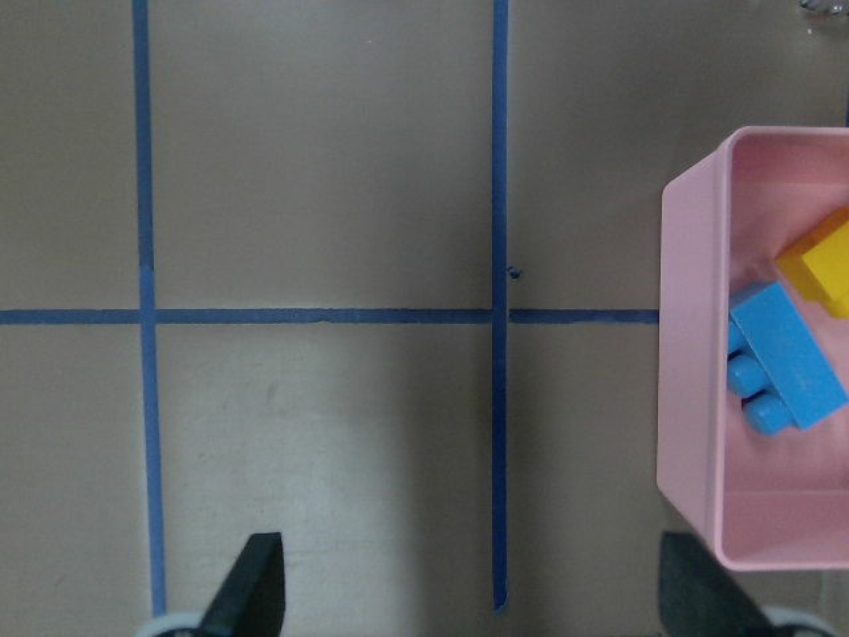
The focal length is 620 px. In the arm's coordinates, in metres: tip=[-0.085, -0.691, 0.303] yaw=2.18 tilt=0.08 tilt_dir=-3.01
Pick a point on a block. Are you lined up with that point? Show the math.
Block: pixel (785, 381)
Going straight down, the gripper lands at: (432, 381)
Gap right in the picture: about 0.241 m
Gap up in the picture: about 0.003 m
Picture right, in the arm's axes = (cos(yaw), sin(yaw)) = (cos(2.18), sin(2.18)) = (-0.572, 0.820)
Picture up, in the arm's axes = (-sin(yaw), cos(yaw)) = (-0.820, -0.572)
Move = gap right * picture right + gap up * picture up = 0.241 * (-0.572, 0.820) + 0.003 * (-0.820, -0.572) = (-0.140, 0.196) m
Goal = tip + move = (-0.085, -0.691) + (-0.140, 0.196) = (-0.225, -0.495) m
Distance to move = sqrt((-0.140)^2 + 0.196^2) = 0.241 m
Lined up (within 0.02 m)? 0.241 >= 0.02, so no
